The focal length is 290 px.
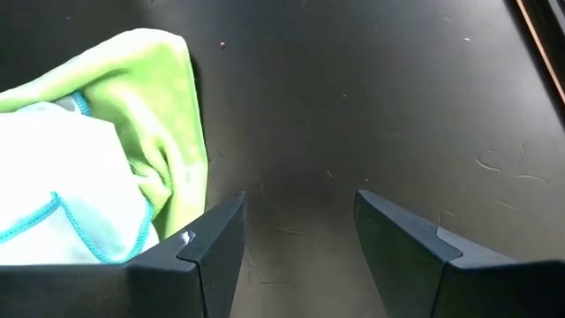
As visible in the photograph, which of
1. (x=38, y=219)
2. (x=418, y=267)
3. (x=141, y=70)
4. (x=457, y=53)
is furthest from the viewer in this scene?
(x=457, y=53)

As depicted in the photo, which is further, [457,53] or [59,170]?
[457,53]

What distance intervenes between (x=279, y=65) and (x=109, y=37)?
0.15 meters

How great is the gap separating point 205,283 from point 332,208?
0.596 ft

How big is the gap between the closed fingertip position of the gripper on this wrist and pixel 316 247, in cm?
13.2

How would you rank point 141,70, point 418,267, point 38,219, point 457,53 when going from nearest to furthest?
point 418,267 < point 38,219 < point 141,70 < point 457,53

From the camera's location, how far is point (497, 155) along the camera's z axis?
240 mm

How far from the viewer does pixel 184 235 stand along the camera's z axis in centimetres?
7.0

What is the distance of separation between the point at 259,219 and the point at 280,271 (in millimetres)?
44

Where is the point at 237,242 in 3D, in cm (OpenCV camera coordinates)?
(-1.3, 2.6, 8.9)

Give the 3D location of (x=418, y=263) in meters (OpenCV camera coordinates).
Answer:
(0.032, 0.025, 0.067)

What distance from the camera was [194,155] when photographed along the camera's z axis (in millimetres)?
228

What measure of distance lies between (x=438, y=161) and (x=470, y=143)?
32 mm

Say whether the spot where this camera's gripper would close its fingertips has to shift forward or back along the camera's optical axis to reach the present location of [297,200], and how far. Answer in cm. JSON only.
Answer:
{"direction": "forward", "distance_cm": 12.4}

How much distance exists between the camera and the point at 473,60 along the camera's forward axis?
248 mm

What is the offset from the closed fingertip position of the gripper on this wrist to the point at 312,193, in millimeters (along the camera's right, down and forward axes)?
(15, 9, 124)

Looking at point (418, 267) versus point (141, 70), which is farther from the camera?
point (141, 70)

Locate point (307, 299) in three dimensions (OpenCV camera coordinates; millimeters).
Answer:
(21, 111, 225)

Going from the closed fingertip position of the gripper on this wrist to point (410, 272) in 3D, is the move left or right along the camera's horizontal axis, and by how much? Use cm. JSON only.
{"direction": "right", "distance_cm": 2.2}

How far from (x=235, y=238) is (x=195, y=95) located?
6.70 inches

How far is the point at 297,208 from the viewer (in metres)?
0.23

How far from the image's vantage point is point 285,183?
0.767 feet

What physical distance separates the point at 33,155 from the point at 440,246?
9.20 inches

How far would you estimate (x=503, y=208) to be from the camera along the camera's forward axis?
0.776 ft

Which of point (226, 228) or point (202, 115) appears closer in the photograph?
point (226, 228)

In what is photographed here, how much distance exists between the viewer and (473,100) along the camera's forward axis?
0.802ft

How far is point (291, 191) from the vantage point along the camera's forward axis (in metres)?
0.23
